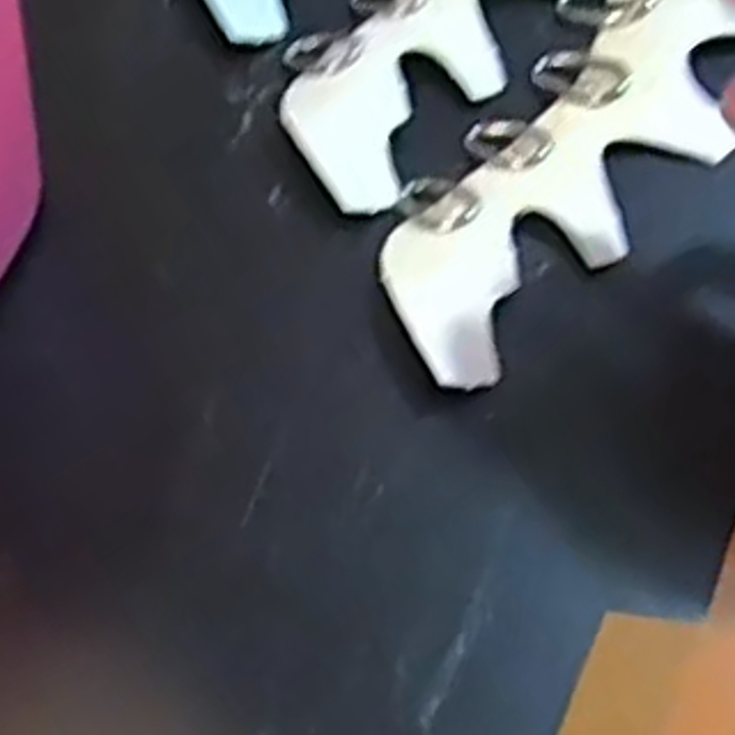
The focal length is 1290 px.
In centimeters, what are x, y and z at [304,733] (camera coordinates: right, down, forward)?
(-1.6, 9.3, 31.7)

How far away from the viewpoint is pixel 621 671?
32.5cm

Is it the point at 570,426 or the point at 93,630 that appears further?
the point at 570,426

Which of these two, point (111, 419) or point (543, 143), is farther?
point (543, 143)

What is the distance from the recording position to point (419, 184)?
0.418 m

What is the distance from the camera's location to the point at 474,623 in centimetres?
33.7

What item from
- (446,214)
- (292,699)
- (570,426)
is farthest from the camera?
(446,214)

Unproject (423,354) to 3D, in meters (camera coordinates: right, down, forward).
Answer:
(0.016, -0.003, 0.373)

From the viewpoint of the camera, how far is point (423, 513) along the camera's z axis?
0.358 m

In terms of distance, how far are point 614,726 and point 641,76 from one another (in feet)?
0.741

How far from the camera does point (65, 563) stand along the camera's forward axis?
350mm

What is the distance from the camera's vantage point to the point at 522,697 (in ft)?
1.063

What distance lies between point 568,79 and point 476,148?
0.150ft

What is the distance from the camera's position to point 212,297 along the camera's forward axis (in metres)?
0.401

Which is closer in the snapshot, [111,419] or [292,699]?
[292,699]

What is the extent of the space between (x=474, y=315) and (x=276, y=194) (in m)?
0.083

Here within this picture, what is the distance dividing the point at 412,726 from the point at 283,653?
39 millimetres

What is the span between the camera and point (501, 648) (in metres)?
0.332

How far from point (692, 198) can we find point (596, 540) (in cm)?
12.7

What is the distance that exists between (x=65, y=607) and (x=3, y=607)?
0.056 ft

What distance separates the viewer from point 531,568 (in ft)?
1.145

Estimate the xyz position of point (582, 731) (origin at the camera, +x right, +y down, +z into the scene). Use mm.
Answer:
(54, 92, 317)

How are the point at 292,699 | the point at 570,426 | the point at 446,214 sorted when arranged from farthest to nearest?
the point at 446,214, the point at 570,426, the point at 292,699
